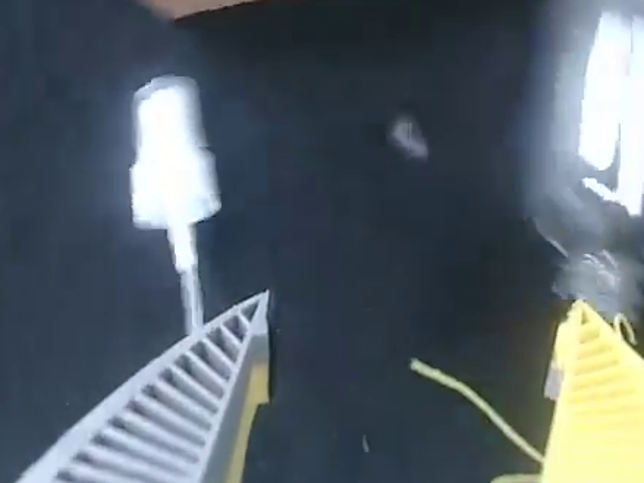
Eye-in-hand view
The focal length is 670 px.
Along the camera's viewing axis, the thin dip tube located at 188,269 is 223 mm out.
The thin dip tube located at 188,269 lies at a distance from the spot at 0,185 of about 90 mm.
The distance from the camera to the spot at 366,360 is 200 mm.
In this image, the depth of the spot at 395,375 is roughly 197 mm.
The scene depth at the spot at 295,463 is 203 mm.
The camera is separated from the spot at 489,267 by 192 mm.
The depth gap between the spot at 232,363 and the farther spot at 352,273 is 95 mm.
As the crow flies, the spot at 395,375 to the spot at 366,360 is 10 mm.
